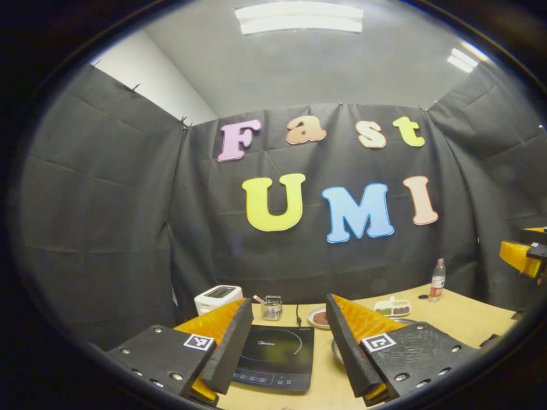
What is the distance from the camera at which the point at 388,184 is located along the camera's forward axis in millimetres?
889

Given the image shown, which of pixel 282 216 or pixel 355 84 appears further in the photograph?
pixel 355 84

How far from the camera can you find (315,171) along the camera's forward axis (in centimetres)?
98.8

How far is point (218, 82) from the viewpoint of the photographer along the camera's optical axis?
1982mm

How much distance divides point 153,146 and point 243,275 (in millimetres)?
1105

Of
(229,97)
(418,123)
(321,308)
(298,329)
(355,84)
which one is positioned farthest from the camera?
(229,97)

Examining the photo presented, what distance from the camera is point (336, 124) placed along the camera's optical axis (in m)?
1.046

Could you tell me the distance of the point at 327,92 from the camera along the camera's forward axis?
2.073 metres

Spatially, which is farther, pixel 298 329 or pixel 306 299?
pixel 306 299

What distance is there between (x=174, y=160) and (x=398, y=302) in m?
1.658

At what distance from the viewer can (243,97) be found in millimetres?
2285

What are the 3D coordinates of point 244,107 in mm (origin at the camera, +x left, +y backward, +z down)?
(487, -2468, -1743)

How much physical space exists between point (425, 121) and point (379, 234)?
3.786 ft

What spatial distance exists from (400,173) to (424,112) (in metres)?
0.816

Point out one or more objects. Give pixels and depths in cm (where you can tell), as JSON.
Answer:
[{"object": "table", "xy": [461, 315]}, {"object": "pot", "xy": [338, 349]}, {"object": "small plate", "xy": [317, 316], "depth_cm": 62.6}, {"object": "induction cooktop", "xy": [276, 356]}]

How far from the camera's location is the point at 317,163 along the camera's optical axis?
997 millimetres

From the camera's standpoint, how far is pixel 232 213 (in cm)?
100.5

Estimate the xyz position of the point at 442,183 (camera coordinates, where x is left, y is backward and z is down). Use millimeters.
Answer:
(-1063, -774, -165)
